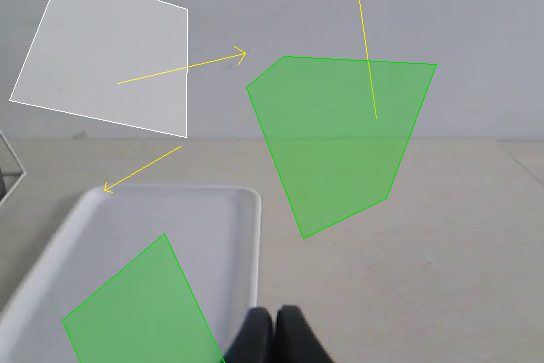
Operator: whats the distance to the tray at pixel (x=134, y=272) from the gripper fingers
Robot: 335 mm.
